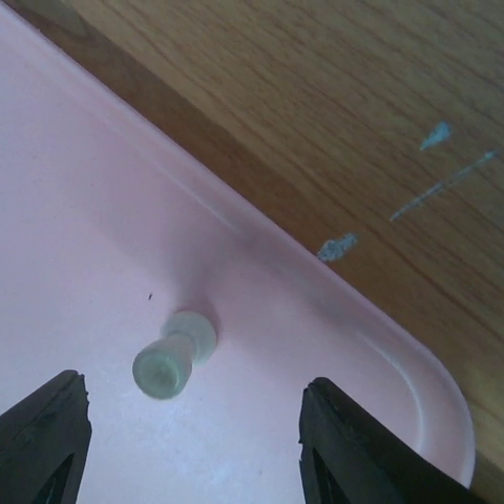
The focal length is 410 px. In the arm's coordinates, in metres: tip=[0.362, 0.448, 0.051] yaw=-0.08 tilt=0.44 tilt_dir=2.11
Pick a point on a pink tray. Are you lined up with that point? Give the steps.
Pink tray: at (38, 228)
Where the gripper would land: (225, 353)
Error right in the image: about -0.063 m
Error up in the image: about 0.037 m
Image right, in the arm's axes = (cos(yaw), sin(yaw)) = (cos(-0.08), sin(-0.08)) = (0.997, -0.080)
Image up, in the arm's axes = (-sin(yaw), cos(yaw)) = (0.080, 0.997)
Move = error right * image right + error up * image up = -0.063 * (0.997, -0.080) + 0.037 * (0.080, 0.997) = (-0.060, 0.042) m
Goal = tip + move = (0.362, 0.448) + (-0.060, 0.042) = (0.302, 0.490) m
Length of the move = sqrt((-0.060)^2 + 0.042^2) = 0.073 m
Lined up (within 0.02 m)? 0.073 >= 0.02, so no
